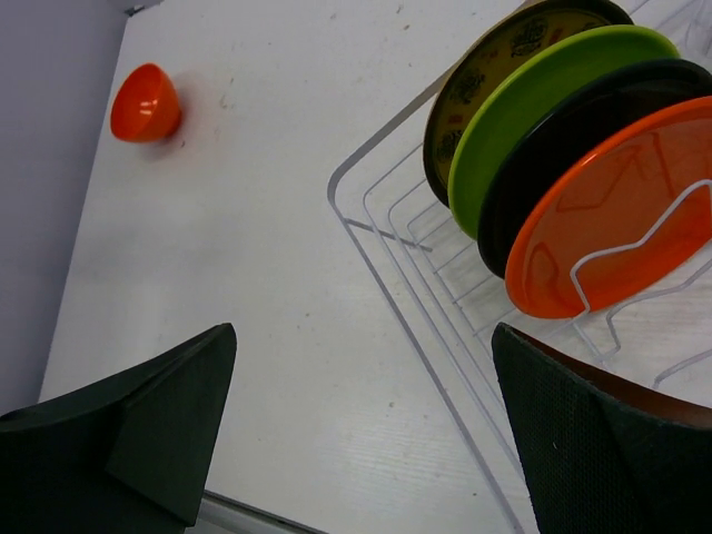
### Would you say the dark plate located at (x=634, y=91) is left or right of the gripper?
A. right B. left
A

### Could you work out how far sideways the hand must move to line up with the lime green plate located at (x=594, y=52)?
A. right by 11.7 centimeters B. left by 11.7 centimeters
A

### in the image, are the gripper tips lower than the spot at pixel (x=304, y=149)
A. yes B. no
A

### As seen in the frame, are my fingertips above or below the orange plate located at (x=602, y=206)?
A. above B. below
B

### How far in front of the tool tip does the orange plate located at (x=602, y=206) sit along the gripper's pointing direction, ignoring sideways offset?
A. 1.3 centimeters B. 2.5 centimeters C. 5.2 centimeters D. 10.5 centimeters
D

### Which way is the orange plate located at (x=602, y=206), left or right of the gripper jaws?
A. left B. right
B

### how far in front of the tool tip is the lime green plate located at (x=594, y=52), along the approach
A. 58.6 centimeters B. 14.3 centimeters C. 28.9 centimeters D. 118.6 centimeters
B

